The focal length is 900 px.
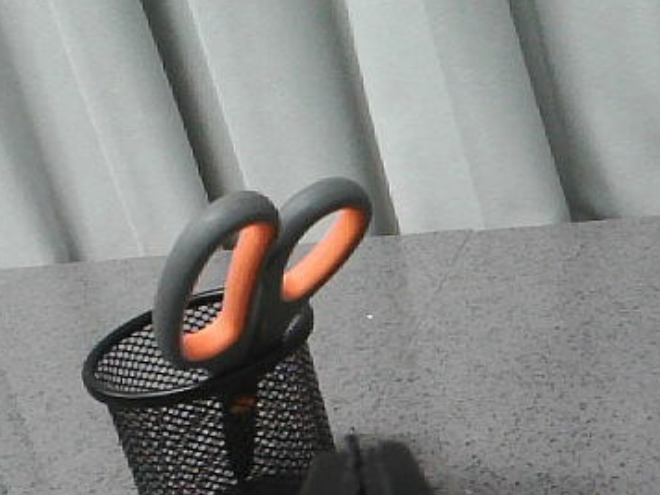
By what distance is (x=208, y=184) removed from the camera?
0.769 m

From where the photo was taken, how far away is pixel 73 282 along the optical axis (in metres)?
0.755

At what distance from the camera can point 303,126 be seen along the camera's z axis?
2.286 ft

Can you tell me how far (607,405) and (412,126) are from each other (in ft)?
0.993

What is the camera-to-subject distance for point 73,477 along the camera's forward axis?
18.27 inches

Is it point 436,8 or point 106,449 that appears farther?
point 436,8

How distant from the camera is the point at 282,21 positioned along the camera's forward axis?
67.1 cm

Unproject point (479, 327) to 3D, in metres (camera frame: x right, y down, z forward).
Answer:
(0.086, 0.046, 0.517)

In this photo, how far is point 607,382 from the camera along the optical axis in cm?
43.1

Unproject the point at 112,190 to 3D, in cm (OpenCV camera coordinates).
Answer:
(-18.9, -5.0, 79.9)

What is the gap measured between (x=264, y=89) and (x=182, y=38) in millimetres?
86

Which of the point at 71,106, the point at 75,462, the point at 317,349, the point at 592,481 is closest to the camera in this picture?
the point at 592,481

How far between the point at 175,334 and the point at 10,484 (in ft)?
0.794

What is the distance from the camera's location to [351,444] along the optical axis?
43.3 cm

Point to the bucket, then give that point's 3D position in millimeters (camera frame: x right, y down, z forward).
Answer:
(203,484), at (-45, 85, 325)

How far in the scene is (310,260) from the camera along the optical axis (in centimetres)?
31.3

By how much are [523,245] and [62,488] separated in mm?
330

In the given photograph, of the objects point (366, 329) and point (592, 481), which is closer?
point (592, 481)
